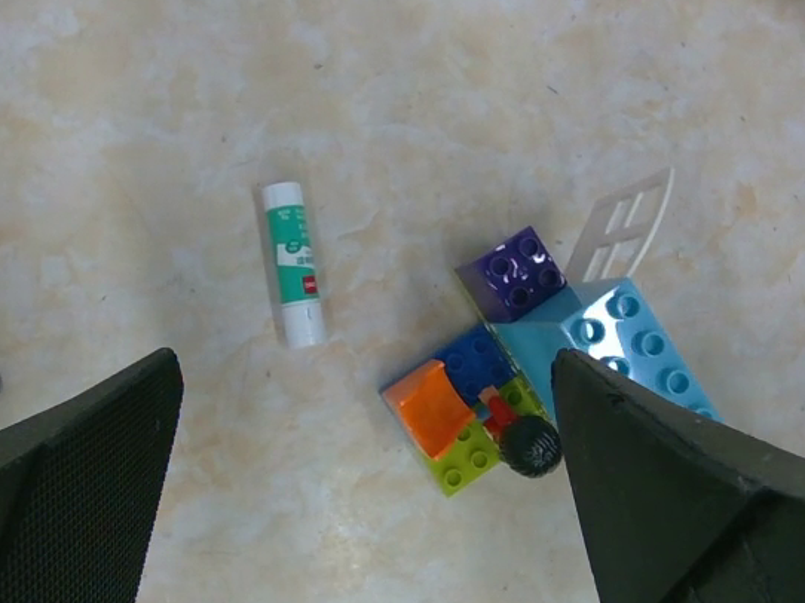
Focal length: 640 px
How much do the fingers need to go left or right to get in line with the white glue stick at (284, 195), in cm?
left by 4.1 centimeters
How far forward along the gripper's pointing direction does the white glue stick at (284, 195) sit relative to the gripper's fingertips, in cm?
about 15.7 centimeters
